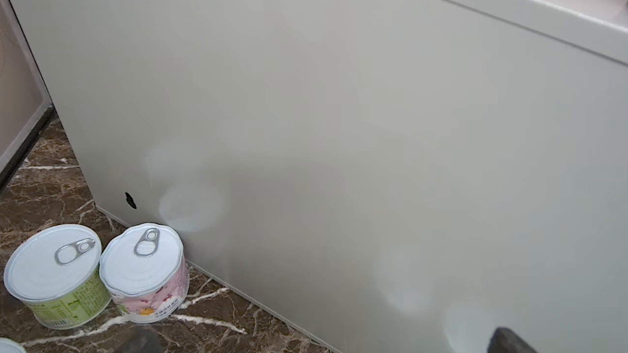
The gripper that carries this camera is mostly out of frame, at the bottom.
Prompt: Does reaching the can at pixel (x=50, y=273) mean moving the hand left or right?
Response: left

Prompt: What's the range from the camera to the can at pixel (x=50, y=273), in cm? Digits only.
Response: 30.3

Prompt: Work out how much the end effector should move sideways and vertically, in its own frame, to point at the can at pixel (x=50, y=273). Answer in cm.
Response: left by 24.8, then down by 13.4

